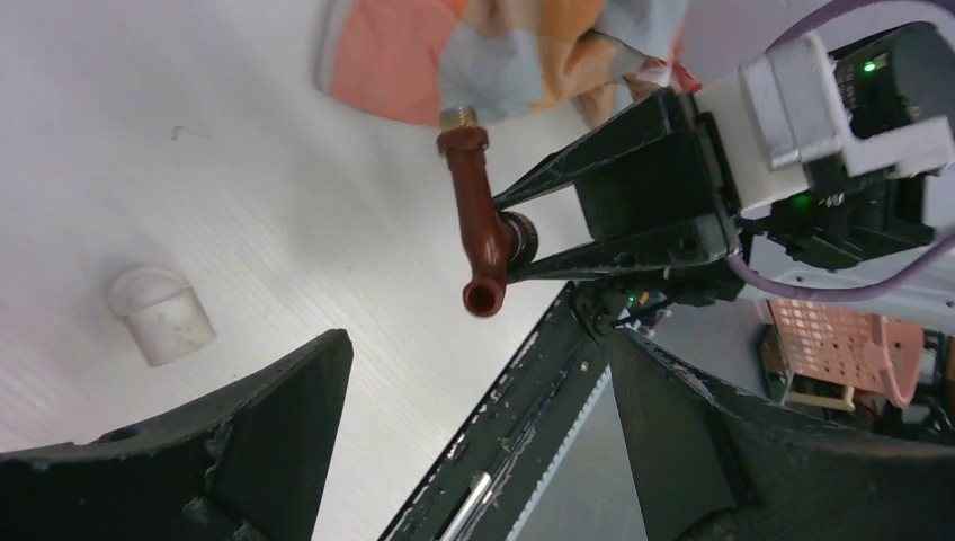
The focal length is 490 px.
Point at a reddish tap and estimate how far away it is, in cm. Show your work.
Location: (489, 241)
Edge pixels: (463, 107), (497, 313)
Span in the image = sqrt((497 - 463)**2 + (313 - 107)**2) = 209 px
Actual span ~ 10.6 cm
Depth = focal length * actual span / span in the image = 490 * 10.6 / 209 = 24.9 cm
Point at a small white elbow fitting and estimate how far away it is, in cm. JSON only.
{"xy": [150, 298], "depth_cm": 24.0}
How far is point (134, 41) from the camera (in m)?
0.276
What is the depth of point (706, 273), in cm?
42.7
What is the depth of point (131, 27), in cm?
27.5
